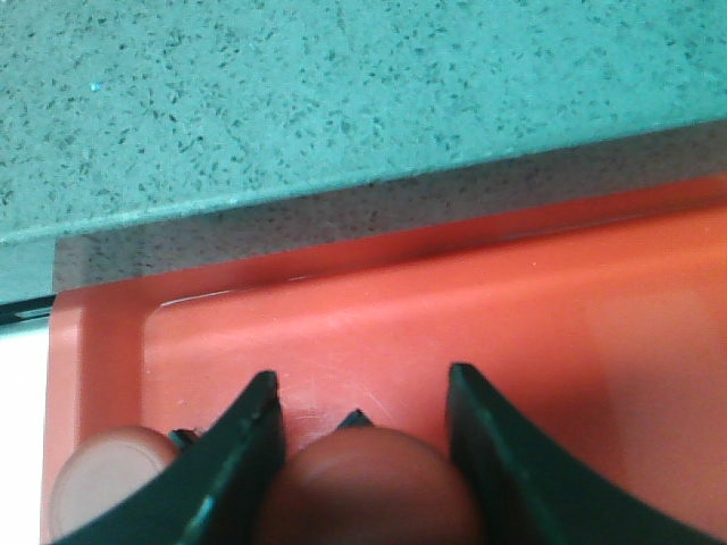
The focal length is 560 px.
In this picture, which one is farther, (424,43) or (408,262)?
(408,262)

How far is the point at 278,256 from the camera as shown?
0.642ft

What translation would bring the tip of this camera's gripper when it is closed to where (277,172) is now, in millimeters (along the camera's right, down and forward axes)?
(-26, -57, 41)

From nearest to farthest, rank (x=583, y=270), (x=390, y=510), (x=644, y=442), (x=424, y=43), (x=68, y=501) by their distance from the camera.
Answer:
(x=390, y=510) < (x=68, y=501) < (x=424, y=43) < (x=644, y=442) < (x=583, y=270)

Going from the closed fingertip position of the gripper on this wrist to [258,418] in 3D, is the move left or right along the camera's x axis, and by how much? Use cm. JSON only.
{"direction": "left", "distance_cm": 1.9}

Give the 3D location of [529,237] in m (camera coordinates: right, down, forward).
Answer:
(0.072, -0.009, 0.238)

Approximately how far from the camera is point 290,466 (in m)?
0.095

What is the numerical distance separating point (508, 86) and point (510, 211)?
0.151 feet

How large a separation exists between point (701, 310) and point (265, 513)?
20.2cm

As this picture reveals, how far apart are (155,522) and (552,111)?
14.0 cm

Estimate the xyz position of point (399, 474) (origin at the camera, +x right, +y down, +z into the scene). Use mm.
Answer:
(6, 35, 91)

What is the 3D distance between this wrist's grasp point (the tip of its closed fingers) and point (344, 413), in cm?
10.8

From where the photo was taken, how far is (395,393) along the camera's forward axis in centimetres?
22.1

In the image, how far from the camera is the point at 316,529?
0.088m

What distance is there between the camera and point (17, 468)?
0.228m

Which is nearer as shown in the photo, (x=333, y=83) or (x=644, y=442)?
(x=333, y=83)

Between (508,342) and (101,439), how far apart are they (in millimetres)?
149

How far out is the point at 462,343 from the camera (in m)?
0.226

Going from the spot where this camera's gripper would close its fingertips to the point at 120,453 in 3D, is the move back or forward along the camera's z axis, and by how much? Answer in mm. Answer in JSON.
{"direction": "forward", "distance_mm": 32}

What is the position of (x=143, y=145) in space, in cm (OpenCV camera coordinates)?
(-6.3, -3.3, 16.4)

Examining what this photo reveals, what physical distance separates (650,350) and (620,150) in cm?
9.5

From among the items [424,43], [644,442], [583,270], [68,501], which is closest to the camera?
[68,501]

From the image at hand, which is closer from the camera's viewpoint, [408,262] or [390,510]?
[390,510]

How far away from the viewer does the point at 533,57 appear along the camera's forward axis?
6.43 inches

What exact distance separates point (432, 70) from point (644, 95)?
0.059 m

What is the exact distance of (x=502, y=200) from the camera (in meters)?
0.181

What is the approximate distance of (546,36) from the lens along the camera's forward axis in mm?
166
